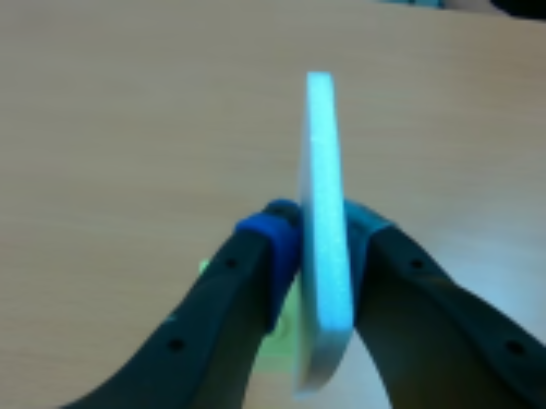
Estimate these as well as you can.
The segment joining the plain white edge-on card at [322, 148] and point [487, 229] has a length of 185 millimetres.
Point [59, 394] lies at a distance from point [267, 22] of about 309 millimetres.
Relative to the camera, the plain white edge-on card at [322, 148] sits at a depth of 96 millimetres.
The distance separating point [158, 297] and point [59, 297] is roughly 47 millimetres.
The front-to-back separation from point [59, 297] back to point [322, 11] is 175 millimetres.
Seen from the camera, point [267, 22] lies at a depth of 358 millimetres.
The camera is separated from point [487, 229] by 241 millimetres.
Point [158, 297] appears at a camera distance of 204 millimetres.
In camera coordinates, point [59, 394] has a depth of 176 millimetres.
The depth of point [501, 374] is 57 millimetres.
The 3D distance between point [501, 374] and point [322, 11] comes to 376 millimetres.
